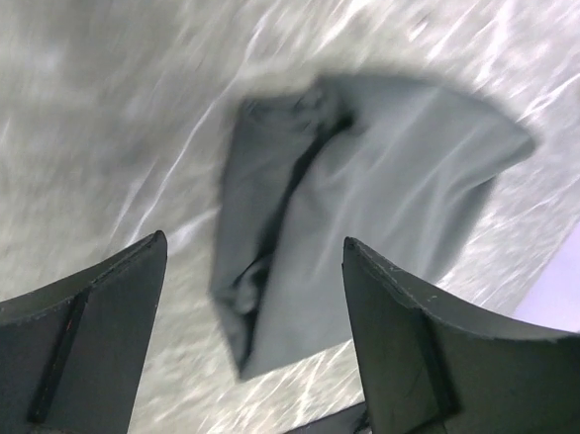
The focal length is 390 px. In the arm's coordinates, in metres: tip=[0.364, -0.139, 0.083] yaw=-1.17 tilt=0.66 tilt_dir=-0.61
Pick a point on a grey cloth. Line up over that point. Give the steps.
Grey cloth: pixel (383, 161)
Where the gripper would land: (183, 172)
Offset right in the image ≈ 0.117 m
Offset up in the image ≈ -0.011 m (measured in the arm's xy plane; from this camera angle, the point appears above the landing spot)
Image right, in the arm's axes = (cos(yaw), sin(yaw)) = (cos(-1.17), sin(-1.17)) = (0.390, -0.921)
Image up, in the arm's axes = (-sin(yaw), cos(yaw)) = (0.921, 0.390)
Move = offset right · image right + offset up · image up = 0.117 · (0.390, -0.921) + (-0.011) · (0.921, 0.390) = (0.035, -0.112) m
New position = tip + move = (0.364, -0.139) + (0.035, -0.112) = (0.399, -0.251) m
Distance to move = √(0.035² + (-0.112)²) = 0.117 m
Lined up before the move (within 0.02 m)? 0.117 ≥ 0.02, so no
